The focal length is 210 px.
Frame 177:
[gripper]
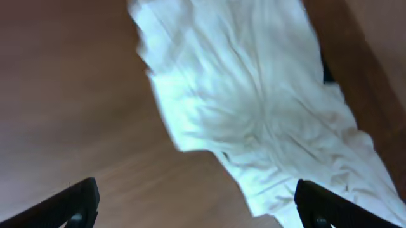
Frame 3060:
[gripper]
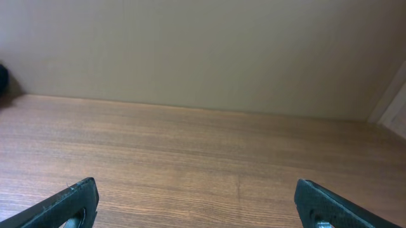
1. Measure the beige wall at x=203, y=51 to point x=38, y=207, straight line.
52.9 centimetres
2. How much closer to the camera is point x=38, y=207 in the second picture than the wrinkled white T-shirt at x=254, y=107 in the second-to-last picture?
15.7 centimetres
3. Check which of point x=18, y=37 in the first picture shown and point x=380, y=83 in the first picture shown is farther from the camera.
Point x=380, y=83 in the first picture shown
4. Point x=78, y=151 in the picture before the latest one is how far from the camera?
17.8 centimetres
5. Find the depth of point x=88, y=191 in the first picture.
8.6 centimetres
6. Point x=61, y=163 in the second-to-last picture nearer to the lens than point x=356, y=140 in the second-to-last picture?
Yes
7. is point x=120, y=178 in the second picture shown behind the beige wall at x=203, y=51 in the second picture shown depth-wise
No
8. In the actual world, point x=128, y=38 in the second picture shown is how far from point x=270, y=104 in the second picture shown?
44.4 centimetres
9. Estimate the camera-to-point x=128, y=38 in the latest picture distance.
54.7 centimetres
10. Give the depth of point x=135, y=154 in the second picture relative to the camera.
41.0 centimetres
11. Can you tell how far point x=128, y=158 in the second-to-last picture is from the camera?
18.7 centimetres
